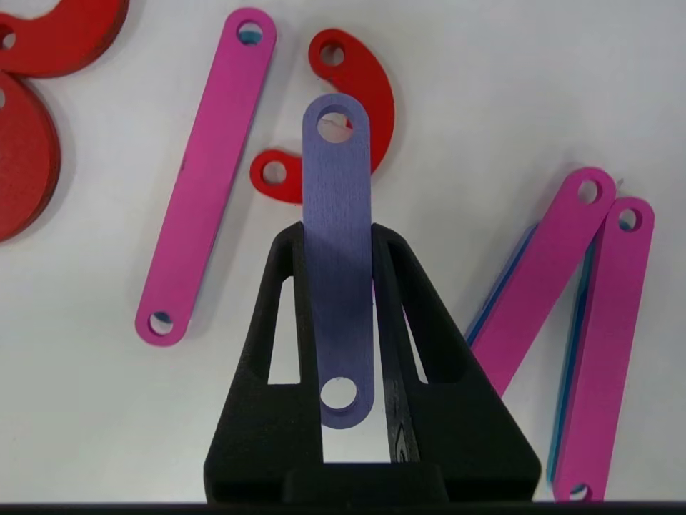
How far into the scene is the point at [629, 53], counting from the camera? Measure in centimetres. Answer in JSON. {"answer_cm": 19.7}
how far between the point at [629, 53] and the point at [329, 360]
Measure in centimetres. Answer in JSON. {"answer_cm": 17.9}
Which lies at a shorter distance from the camera: the point at [156, 89] or the short purple bar at pixel [336, 214]? Answer in JSON. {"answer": "short purple bar at pixel [336, 214]"}
Camera-to-point at [211, 86] range? Measure in centimetres. Answer in JSON. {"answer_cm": 16.6}
Let me check the distance from the short purple bar at pixel [336, 214] to the point at [156, 89]. Measure in centimetres. Answer in JSON. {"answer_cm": 10.2}
Give me the depth of the point at [329, 360]. Measure in centimetres. Answer in JSON. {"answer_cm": 12.7}
So how far away from us is the point at [47, 384] in this picture? Measure in centimetres. Answer in JSON. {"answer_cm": 17.6}
